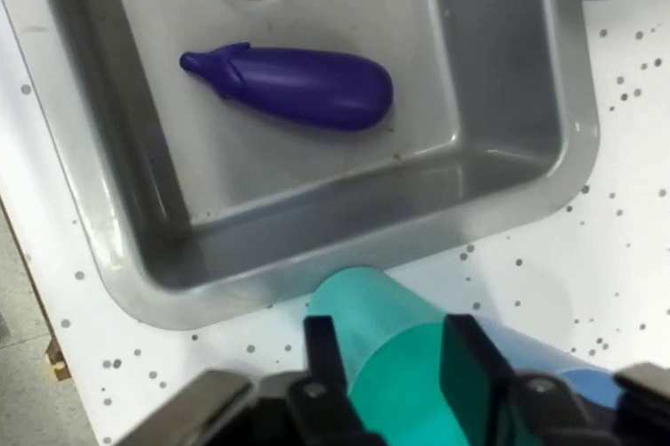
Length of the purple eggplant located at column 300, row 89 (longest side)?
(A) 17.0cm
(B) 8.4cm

B

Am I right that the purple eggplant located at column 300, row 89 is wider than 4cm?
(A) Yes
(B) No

B

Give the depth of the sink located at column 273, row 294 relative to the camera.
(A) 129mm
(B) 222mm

B

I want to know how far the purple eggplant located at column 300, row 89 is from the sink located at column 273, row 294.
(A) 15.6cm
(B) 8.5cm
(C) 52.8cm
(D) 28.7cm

B

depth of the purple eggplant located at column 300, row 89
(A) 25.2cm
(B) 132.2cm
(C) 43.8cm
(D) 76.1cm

A

